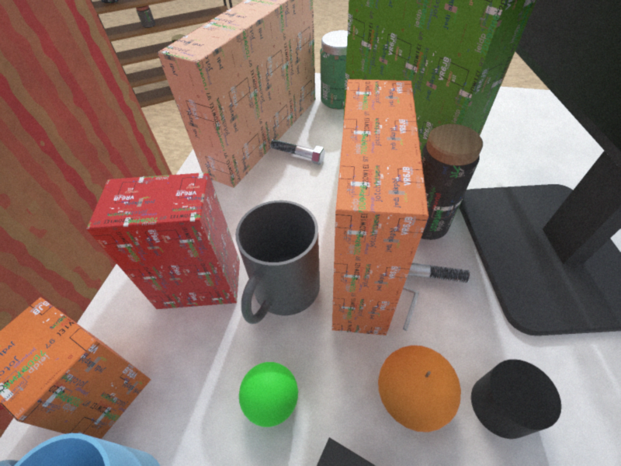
Input: distance camera the mug at (279, 243)
Use centimetres. No need to be exact.
Output: 42 cm
Input: Quick one: depth of the box at (376, 205), in centimetres? No need to be exact.
Output: 23 cm
Input: Can you estimate how far the box at (376, 205) is from the mug at (279, 243), in centimetres? No need to be exact.
Output: 21 cm
Input: Which one is farther, camera-wise: point (288, 33) or point (75, 457)?
Output: Point (288, 33)
Input: depth from camera for the cylinder at (515, 400)
Use centimetres. No need to be exact.
Output: 29 cm
Input: Find the real distance, not the image one, between point (75, 457) and the cylinder at (515, 400). Use centimetres. No need to be exact.
Output: 36 cm
